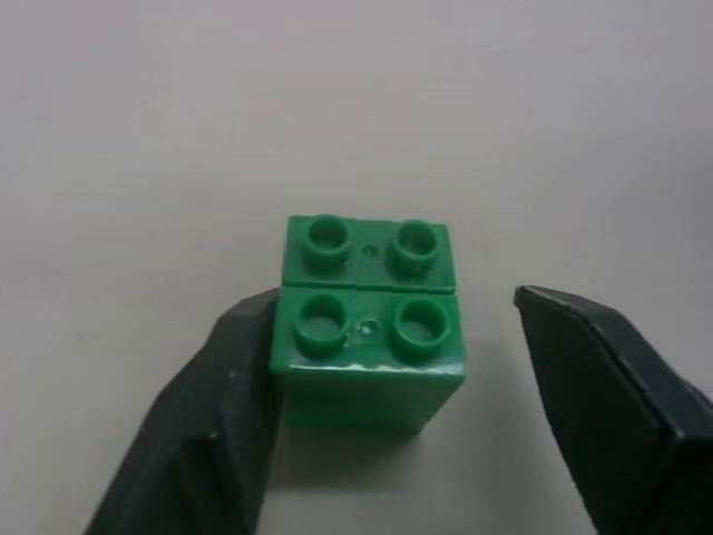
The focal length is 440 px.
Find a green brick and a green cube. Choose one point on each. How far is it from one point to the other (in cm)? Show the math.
Green brick: pixel (332, 251), depth ≈ 8.1 cm
Green cube: pixel (370, 351), depth ≈ 7.5 cm
Gap in the image plane ≈ 1.9 cm
Depth gap = 8.1 - 7.5 = 0.6 cm
Straight-line distance = sqrt(gap in the image plane^2 + depth gap^2) = sqrt(1.9^2 + 0.6^2) = 2.0 cm
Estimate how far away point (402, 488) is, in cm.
9.3
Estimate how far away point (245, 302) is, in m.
0.093
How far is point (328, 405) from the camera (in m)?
0.087
